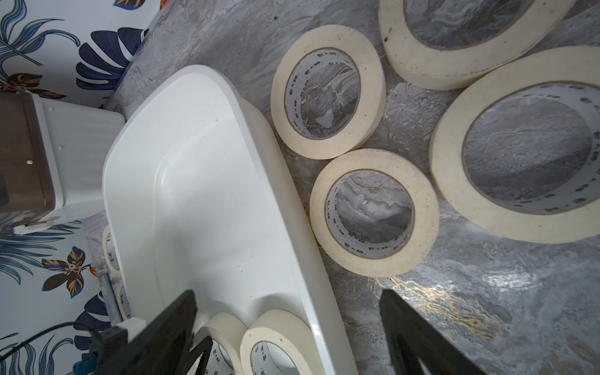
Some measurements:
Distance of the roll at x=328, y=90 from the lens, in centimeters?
23.8cm
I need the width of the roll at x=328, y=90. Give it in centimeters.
11.6cm
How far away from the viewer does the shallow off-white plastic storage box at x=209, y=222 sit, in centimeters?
35.2cm
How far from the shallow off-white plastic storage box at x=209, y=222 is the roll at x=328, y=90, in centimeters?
26.4cm
